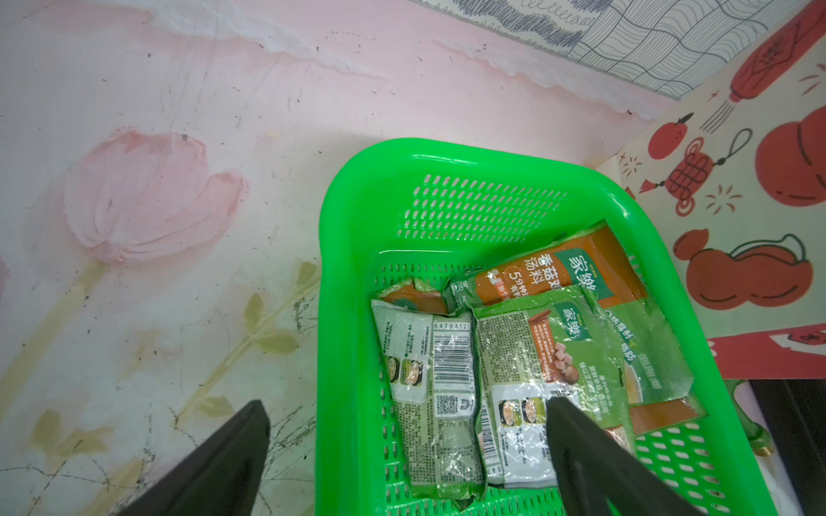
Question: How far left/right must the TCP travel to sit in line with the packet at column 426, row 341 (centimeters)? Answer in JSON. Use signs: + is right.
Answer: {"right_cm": 1.4}

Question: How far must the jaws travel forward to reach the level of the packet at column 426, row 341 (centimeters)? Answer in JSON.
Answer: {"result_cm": 10.2}

